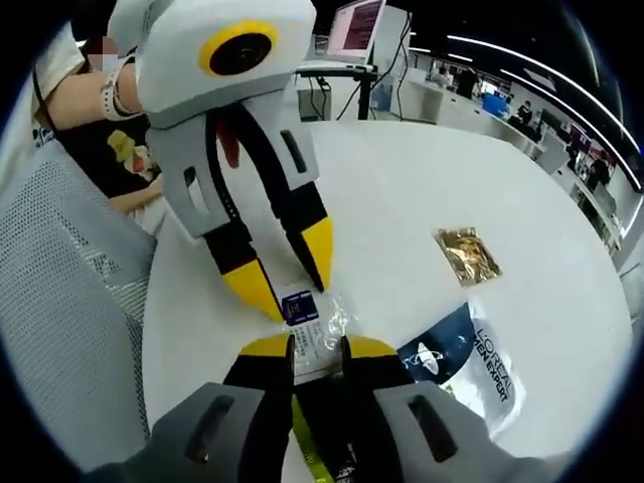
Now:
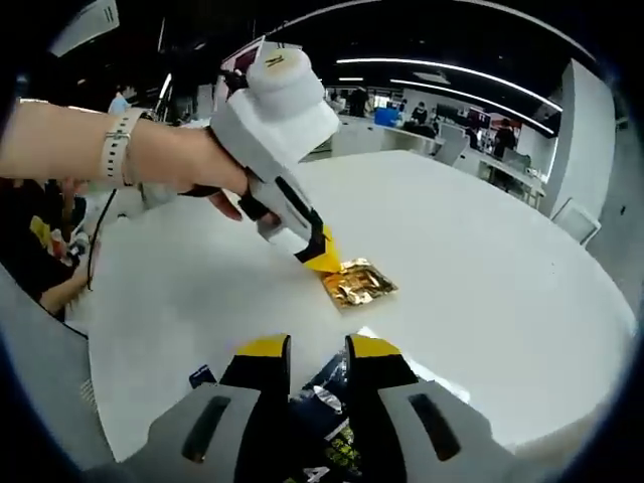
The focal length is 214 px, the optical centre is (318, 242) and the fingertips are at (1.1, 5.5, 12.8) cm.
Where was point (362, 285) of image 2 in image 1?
[477, 261]
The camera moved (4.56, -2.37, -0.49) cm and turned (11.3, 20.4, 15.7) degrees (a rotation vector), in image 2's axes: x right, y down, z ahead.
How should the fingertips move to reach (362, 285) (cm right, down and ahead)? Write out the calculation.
In image 1: (477, 261)
Lens distortion: too large to triangulate
Depth by eye ≈ 20.9 cm
Right of the camera ≈ 4.4 cm
Down from the camera ≈ 4.4 cm
From the fingertips = (right, down, depth) − fingertips = (4.4, 4.4, 20.9) − (1.1, 5.5, 12.8) = (3.3, -1.1, 8.1) cm
Between the fingers? no
